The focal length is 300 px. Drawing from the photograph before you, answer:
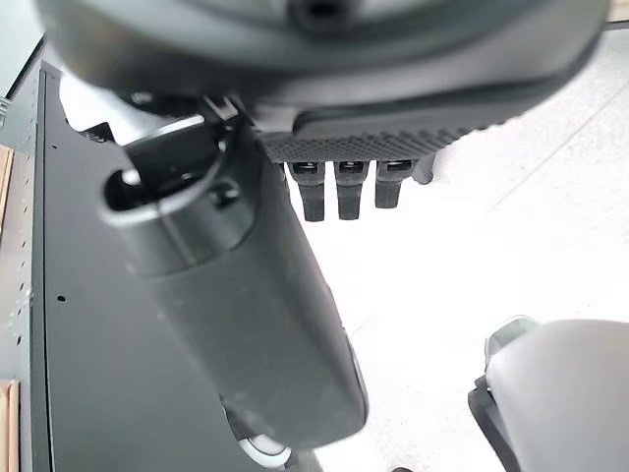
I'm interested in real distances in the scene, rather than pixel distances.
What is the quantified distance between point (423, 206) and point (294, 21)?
57.0 centimetres

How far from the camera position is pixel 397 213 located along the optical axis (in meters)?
0.59

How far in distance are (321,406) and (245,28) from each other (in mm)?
78

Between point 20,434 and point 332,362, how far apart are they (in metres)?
0.46

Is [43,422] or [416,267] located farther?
[416,267]

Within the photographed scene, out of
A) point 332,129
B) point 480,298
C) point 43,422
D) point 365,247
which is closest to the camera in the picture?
point 332,129

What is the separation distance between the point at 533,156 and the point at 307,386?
584mm

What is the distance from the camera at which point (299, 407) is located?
0.07 meters

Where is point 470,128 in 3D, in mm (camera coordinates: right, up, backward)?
(34, 25, -65)

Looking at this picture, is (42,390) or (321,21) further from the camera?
(42,390)

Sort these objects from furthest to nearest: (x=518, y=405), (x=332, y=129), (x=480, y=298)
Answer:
(x=480, y=298), (x=518, y=405), (x=332, y=129)

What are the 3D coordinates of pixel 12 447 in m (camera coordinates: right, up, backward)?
(-0.325, -0.221, -0.310)

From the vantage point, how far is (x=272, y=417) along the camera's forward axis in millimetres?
71

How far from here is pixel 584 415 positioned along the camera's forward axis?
136 mm

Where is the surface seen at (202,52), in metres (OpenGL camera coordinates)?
(-0.016, 0.028, -0.043)

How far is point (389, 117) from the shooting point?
2.37 inches

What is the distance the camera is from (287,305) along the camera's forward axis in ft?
0.20

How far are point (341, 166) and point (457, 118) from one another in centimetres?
7.5

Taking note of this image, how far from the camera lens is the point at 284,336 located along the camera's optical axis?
0.205ft

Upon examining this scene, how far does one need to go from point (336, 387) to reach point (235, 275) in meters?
0.04

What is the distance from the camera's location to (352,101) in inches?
2.13

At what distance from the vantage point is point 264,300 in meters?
0.06

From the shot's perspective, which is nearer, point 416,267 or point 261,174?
point 261,174
